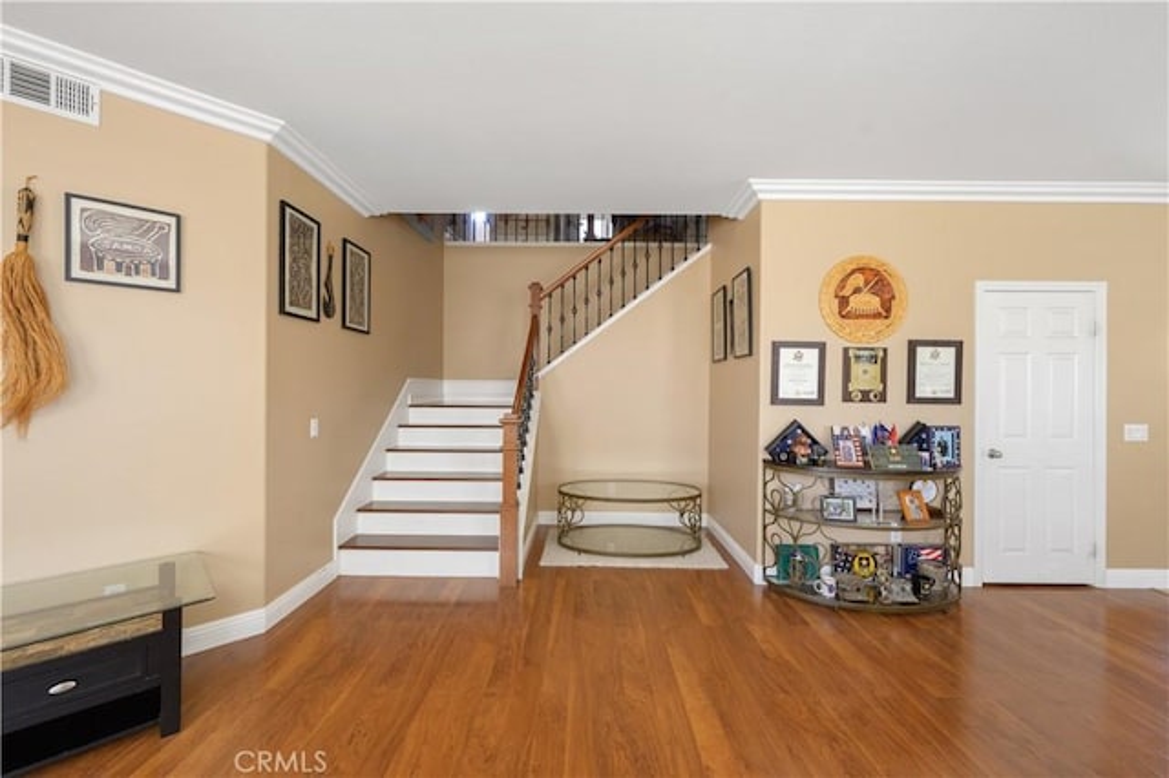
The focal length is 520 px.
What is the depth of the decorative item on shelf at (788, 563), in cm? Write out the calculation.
Endpoints: (774, 564), (820, 564)
Physical size: about 32.2 cm
Apparent size = 820 - 774 = 46 px
Depth = focal length * physical size / apparent size = 520 * 32.2 / 46 = 364.0 cm
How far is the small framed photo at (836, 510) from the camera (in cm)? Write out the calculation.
Endpoints: (820, 508), (856, 508)
Physical size: about 24.6 cm
Apparent size = 856 - 820 = 36 px
Depth = focal length * physical size / apparent size = 520 * 24.6 / 36 = 355.3 cm
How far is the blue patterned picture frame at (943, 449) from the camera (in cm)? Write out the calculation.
Endpoints: (945, 425), (945, 467)
Physical size: about 30.4 cm
Apparent size = 467 - 425 = 42 px
Depth = focal length * physical size / apparent size = 520 * 30.4 / 42 = 376.4 cm
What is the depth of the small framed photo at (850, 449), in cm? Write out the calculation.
Endpoints: (848, 426), (848, 468)
Physical size: about 28.9 cm
Apparent size = 468 - 426 = 42 px
Depth = focal length * physical size / apparent size = 520 * 28.9 / 42 = 357.8 cm
